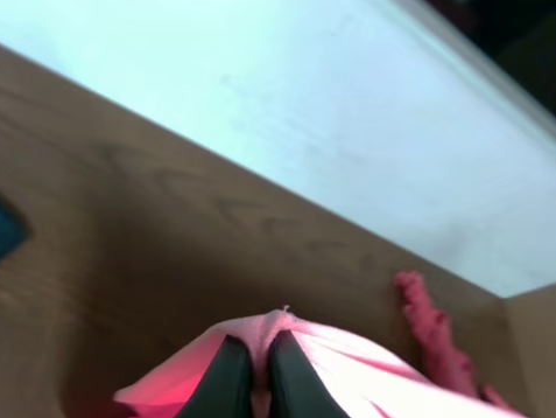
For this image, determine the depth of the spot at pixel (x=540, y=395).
Close to 92.2 cm.
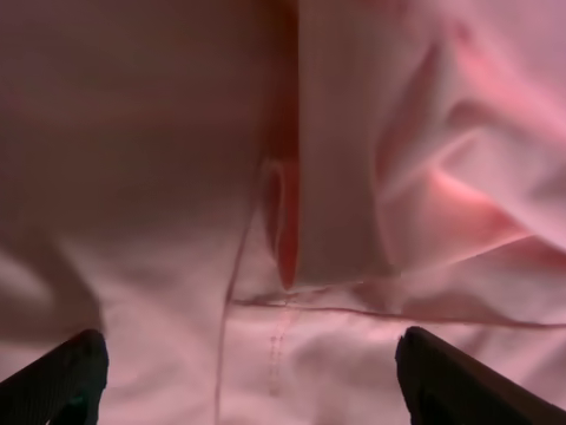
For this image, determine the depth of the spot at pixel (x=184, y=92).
Close to 8.6 cm.
